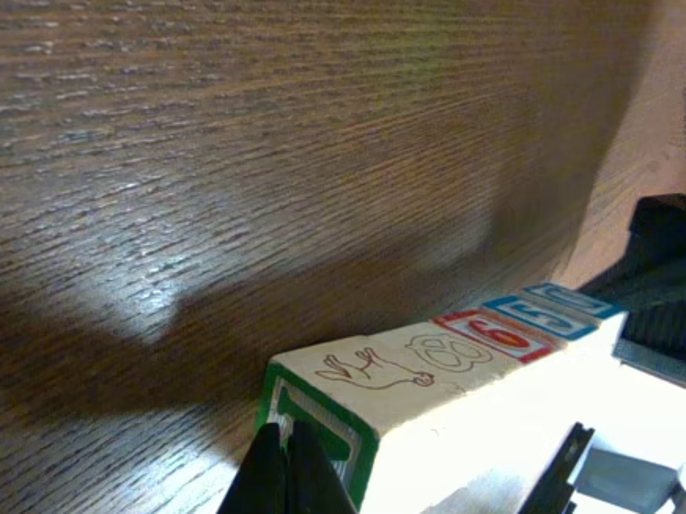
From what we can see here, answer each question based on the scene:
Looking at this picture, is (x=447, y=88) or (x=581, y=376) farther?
(x=581, y=376)

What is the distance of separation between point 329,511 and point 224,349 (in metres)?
0.040

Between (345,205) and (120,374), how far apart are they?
5.7 cm

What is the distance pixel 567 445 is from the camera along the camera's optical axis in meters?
0.594

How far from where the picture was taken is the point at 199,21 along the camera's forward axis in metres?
0.069

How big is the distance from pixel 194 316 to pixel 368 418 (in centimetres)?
3.5

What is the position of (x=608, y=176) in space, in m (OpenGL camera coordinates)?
(0.147, 0.045, -0.301)

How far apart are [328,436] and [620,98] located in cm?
24.9

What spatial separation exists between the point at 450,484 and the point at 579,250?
0.222 metres

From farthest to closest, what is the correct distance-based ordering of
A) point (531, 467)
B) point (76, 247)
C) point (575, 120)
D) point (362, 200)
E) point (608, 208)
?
point (531, 467)
point (608, 208)
point (575, 120)
point (362, 200)
point (76, 247)

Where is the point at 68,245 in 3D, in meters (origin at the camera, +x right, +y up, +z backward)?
(-0.036, 0.001, -0.063)

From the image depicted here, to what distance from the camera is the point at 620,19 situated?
0.224 m

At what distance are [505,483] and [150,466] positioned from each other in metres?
0.352

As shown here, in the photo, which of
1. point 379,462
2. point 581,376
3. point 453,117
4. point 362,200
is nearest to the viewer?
point 379,462

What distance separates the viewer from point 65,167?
6.0 centimetres

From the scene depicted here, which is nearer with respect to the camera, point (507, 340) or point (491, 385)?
point (491, 385)

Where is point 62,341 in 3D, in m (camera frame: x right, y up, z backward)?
(-0.039, -0.012, -0.066)

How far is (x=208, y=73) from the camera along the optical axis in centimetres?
7.3

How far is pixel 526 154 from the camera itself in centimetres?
18.8

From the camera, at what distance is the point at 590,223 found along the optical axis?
0.304 meters

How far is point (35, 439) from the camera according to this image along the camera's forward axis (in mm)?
67

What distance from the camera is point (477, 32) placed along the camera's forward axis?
0.132 metres

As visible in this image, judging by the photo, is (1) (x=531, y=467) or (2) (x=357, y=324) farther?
(1) (x=531, y=467)
